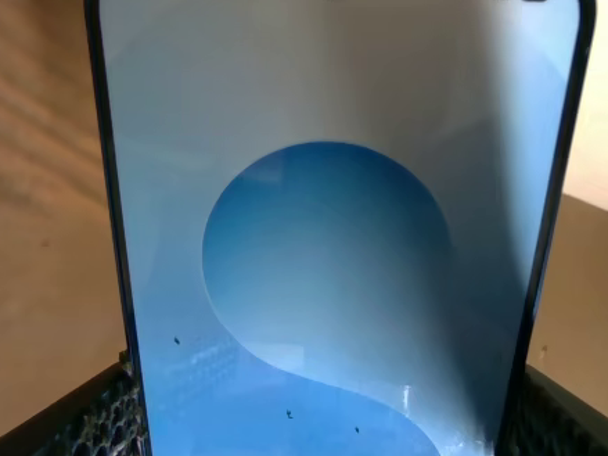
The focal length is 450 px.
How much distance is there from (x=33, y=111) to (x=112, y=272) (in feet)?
0.387

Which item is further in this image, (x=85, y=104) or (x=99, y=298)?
(x=99, y=298)

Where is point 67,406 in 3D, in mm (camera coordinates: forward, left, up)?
(74, 38, -29)

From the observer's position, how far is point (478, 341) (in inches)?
3.20

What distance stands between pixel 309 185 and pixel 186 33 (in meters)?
0.030

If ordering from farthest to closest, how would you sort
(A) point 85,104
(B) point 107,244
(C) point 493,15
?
(B) point 107,244, (A) point 85,104, (C) point 493,15

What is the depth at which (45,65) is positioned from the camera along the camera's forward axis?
19.6cm

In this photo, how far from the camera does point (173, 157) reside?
76mm

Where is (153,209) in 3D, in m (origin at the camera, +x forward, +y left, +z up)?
(0.079, 0.026, 0.003)

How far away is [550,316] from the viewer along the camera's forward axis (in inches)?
32.49

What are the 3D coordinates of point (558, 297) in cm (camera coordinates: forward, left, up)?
(82.7, -48.5, -13.2)

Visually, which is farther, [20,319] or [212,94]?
[20,319]

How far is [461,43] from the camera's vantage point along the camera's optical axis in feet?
0.217

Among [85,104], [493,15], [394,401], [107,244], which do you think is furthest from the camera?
[107,244]

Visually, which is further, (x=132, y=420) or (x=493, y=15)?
(x=132, y=420)

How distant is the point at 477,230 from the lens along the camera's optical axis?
2.95 inches

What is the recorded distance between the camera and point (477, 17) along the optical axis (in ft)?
0.212

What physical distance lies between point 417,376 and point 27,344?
0.819ft

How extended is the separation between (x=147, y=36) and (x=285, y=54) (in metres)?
0.021

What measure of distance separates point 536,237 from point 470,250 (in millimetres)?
11

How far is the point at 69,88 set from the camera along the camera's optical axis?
209 millimetres

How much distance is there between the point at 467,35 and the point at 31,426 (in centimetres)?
8.7

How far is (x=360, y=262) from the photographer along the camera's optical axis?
0.079 meters
